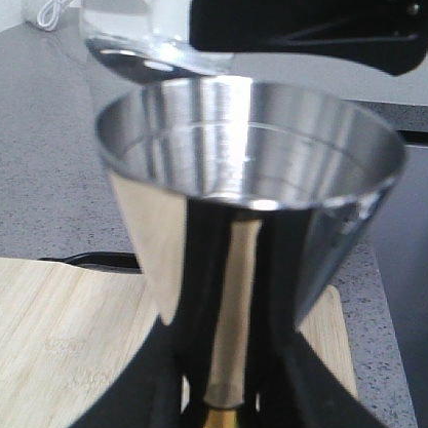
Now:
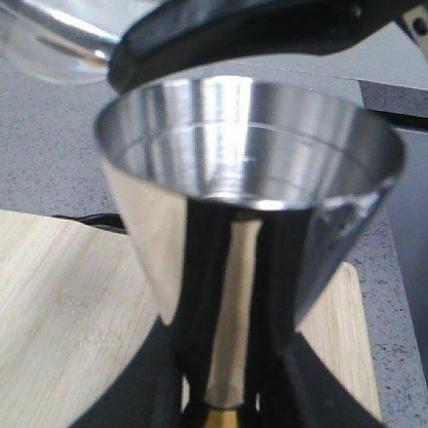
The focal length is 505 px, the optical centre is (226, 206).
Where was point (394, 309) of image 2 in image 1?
[378, 327]
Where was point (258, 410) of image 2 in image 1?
on the gripper
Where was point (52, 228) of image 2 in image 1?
[39, 271]
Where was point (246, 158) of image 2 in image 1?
moved
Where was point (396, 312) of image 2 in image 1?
[380, 330]
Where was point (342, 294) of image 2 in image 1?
[324, 316]
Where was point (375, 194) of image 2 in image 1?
on the gripper
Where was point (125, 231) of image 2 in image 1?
[112, 268]
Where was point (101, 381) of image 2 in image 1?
hidden
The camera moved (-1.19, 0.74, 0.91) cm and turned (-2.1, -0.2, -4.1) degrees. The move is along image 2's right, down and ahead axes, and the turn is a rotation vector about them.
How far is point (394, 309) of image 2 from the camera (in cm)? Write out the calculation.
Match in image 1: (378, 327)
Lens distortion: small
Corrected for the turn = (378, 327) rotated by (2.1, 0.2, 4.1) degrees = (370, 318)
Parallax in x = 370 - 394 = -24 px
Pixels from centre = 370 - 226 = 144 px
Depth = (focal length * move right - pixels from centre * move ahead) / parallax = (505 * (-1.19) - 144 * 0.91) / (-24) = (-600.95 - 131.04) / (-24) = -731.99 / (-24) = 30.5 cm
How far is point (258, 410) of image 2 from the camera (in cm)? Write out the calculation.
Match in image 1: it moves with the camera, so can't triangulate
Estimated depth: about 7.6 cm
